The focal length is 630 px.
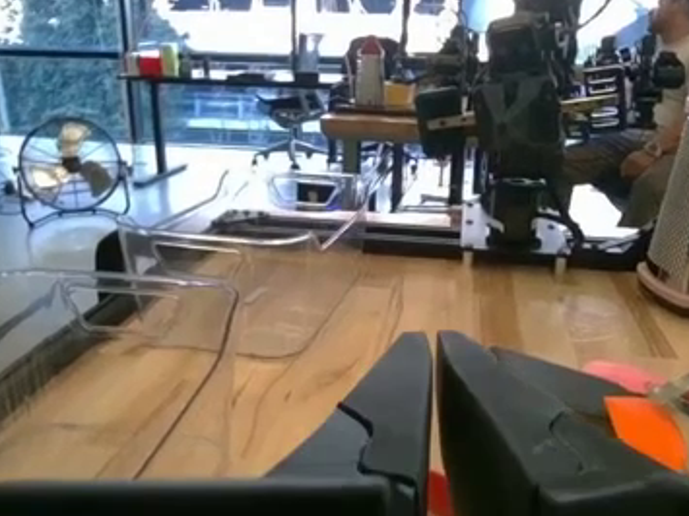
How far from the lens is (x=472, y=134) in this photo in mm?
599

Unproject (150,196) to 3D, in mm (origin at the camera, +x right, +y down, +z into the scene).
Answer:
(-1245, -397, 4127)

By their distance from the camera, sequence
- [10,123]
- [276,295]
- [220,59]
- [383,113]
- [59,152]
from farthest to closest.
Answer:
[10,123] → [220,59] → [59,152] → [383,113] → [276,295]

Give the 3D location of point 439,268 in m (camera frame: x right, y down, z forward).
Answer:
(0.112, 0.012, 0.732)

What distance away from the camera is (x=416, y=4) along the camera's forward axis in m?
3.652

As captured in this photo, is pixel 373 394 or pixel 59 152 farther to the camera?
pixel 59 152

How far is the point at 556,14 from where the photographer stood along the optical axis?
59.5 cm

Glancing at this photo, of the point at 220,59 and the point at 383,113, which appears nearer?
the point at 383,113

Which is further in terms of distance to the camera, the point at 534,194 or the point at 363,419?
the point at 534,194

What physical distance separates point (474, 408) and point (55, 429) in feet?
1.380

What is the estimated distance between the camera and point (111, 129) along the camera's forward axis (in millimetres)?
4724

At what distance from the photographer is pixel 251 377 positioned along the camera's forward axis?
1.631ft

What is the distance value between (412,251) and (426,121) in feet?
0.720

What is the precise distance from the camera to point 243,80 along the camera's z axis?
172.05 inches

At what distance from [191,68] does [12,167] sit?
1411 mm

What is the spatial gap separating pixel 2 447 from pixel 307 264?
383mm

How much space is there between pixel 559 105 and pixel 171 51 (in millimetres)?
4356

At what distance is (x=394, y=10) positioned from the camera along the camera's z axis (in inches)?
162.87

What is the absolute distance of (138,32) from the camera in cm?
448.9

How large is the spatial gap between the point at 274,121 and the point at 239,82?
0.351 m

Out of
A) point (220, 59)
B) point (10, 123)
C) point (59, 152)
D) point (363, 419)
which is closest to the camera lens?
point (363, 419)

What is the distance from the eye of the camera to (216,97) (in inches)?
180.89

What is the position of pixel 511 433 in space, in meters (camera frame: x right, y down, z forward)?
(0.018, 0.019, 0.068)
